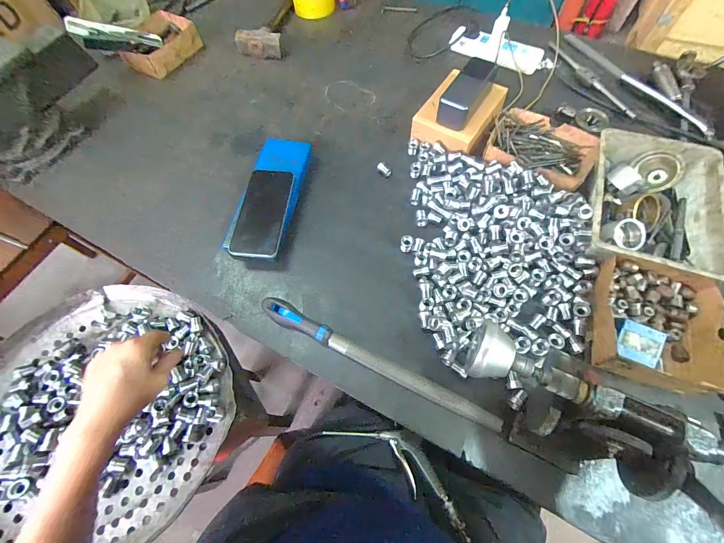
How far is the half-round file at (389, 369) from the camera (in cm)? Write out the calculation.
Opposite edges: (262, 302), (503, 425)
Real size across the view ~ 37.2 cm
Size in the image = sqrt((503 - 262)**2 + (425 - 302)**2) = 271 px
Focal length ~ 320 px
Distance from the camera = focal length * real size / size in the image = 320 * 37.2 / 271 = 43.9 cm
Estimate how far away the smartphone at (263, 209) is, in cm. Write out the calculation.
Opposite edges: (278, 171), (248, 258)
Real size across the view ~ 15.3 cm
Size in the image = sqrt((278 - 248)**2 + (258 - 171)**2) = 92 px
Distance from the camera = focal length * real size / size in the image = 320 * 15.3 / 92 = 53.2 cm
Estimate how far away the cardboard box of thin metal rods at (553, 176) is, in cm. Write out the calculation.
Opposite edges: (493, 129), (593, 169)
Real size across the view ~ 19.3 cm
Size in the image = sqrt((593 - 493)**2 + (169 - 129)**2) = 108 px
Distance from the camera = focal length * real size / size in the image = 320 * 19.3 / 108 = 57.2 cm
